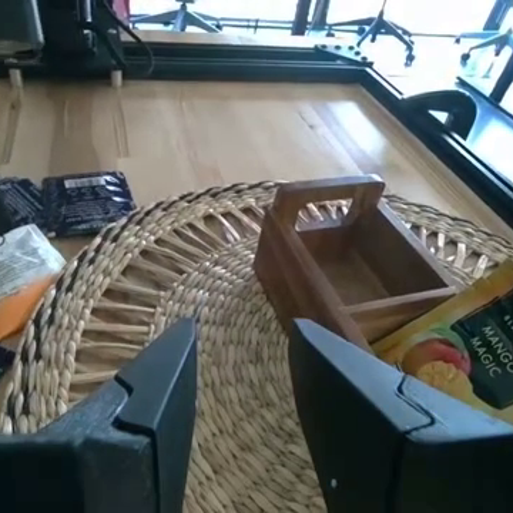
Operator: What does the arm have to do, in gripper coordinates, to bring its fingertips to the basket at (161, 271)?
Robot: left: 4.0 centimeters; down: 5.7 centimeters; forward: 18.2 centimeters
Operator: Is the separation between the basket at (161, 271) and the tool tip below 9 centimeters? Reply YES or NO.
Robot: NO
